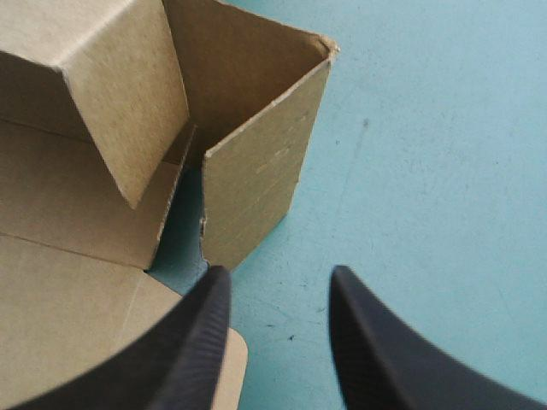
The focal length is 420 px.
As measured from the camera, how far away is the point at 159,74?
0.26 metres

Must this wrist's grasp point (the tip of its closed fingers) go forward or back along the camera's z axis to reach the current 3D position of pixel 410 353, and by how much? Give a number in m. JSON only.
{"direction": "back", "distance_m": 0.046}

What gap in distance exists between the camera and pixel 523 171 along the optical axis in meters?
0.42

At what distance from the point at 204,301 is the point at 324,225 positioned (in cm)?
29.0

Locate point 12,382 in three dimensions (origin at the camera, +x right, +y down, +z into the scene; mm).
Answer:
(-188, 143, 306)

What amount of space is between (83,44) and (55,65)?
0.02 meters

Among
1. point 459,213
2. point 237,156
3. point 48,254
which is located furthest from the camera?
point 459,213

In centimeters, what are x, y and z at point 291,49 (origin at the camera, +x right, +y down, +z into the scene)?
(1.1, -7.6, 23.8)

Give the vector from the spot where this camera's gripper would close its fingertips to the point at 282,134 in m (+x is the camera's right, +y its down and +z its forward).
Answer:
(0.004, -0.061, 0.115)

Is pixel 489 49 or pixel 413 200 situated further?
pixel 489 49

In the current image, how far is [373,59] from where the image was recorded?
453mm

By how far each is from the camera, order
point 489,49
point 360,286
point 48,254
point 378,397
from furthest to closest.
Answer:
point 489,49
point 48,254
point 360,286
point 378,397

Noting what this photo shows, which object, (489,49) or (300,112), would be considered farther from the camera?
(489,49)

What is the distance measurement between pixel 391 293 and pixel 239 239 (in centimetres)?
14.6

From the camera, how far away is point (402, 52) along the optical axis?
1.510 feet

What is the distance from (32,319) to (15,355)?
2.6 centimetres

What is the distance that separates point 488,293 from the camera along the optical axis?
371mm

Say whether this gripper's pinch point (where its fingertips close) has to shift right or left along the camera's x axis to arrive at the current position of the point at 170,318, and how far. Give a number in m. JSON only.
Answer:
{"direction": "left", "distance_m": 0.023}

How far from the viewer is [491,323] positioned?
0.36 metres

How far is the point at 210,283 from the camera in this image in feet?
0.34

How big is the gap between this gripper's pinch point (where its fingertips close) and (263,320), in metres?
0.23

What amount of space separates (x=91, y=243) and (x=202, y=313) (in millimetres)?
290

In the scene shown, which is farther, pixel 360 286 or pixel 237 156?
pixel 237 156

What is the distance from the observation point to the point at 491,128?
0.43 m

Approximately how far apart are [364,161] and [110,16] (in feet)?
0.89

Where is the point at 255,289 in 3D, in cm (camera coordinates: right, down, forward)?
(-1.5, 8.8, 35.2)

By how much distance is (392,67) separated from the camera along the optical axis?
17.79 inches
